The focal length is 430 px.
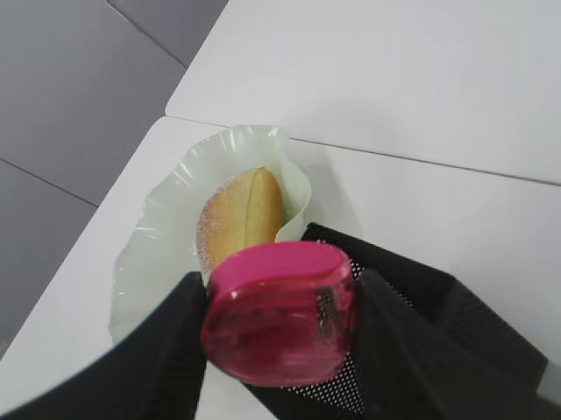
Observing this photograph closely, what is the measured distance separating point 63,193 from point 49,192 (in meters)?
0.032

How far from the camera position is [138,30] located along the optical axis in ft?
3.564

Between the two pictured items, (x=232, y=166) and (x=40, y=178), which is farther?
(x=40, y=178)

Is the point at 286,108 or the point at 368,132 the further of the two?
the point at 286,108

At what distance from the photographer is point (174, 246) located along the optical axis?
430 mm

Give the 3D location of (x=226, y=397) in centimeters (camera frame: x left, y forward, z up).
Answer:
(4.1, 32.0, -15.1)

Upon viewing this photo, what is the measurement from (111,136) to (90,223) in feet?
1.633

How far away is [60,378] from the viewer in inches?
19.75

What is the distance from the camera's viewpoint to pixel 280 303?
0.103 meters

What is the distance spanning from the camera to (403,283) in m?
0.154

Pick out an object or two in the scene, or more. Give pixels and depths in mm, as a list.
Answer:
- pink pencil sharpener (279, 313): 104 mm

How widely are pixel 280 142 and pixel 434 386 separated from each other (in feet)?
0.960

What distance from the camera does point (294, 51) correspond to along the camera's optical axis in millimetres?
507

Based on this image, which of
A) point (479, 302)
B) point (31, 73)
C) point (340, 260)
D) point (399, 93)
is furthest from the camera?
point (31, 73)

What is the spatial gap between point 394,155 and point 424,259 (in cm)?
9.2

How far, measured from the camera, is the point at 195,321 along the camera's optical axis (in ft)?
0.306

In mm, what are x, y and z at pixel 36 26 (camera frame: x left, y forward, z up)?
(540, 951, 366)

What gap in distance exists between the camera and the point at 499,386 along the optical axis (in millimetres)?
67
